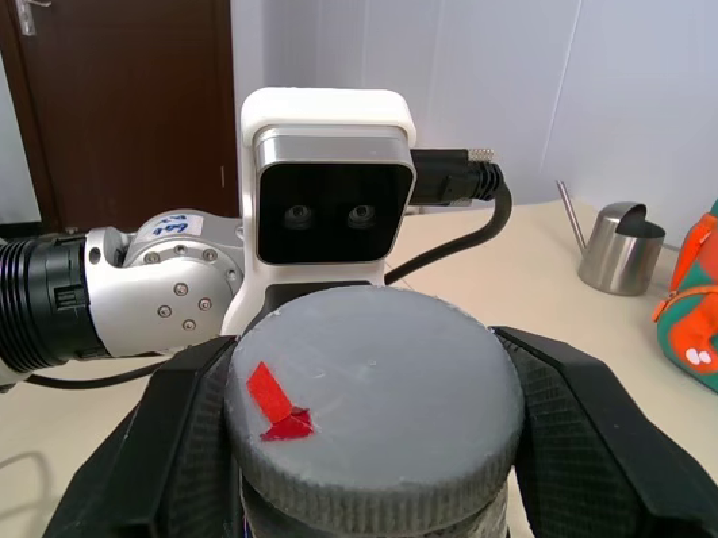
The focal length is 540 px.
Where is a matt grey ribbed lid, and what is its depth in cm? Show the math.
Location: (409, 391)
Edges: (228, 389), (518, 433)
Apparent span = √((518 - 228)² + (433 - 389)²) = 293 px
Real span ≈ 4.4 cm
Depth = focal length × real span / apparent span = 540 × 4.4 / 293 = 8.1 cm
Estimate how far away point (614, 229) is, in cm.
57.9
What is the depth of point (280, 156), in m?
0.131
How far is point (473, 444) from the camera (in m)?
0.074
